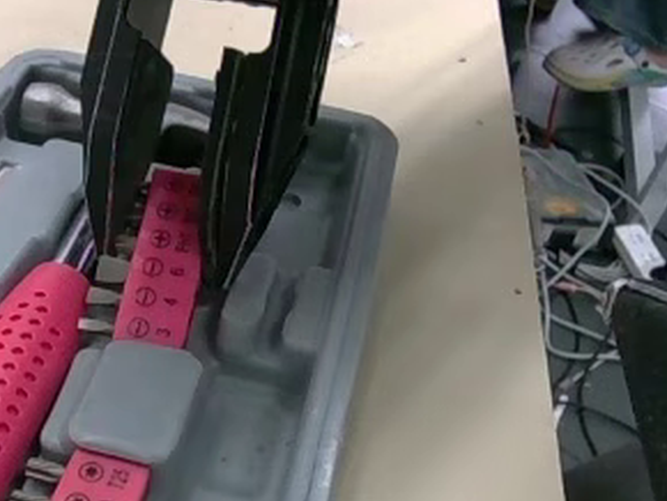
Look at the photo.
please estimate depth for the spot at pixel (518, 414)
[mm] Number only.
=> 232
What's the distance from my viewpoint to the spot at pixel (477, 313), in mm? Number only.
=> 262
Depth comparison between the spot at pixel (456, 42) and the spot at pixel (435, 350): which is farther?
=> spot at pixel (456, 42)
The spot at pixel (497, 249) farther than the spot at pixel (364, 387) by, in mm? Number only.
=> 59
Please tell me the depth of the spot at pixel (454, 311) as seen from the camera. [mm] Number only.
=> 261
